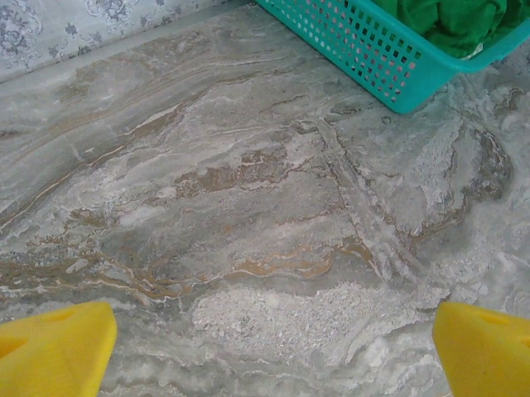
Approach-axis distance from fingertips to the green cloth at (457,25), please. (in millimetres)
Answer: 293 millimetres.
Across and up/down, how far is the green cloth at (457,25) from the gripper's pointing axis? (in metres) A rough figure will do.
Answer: 0.18 metres right and 0.09 metres up.
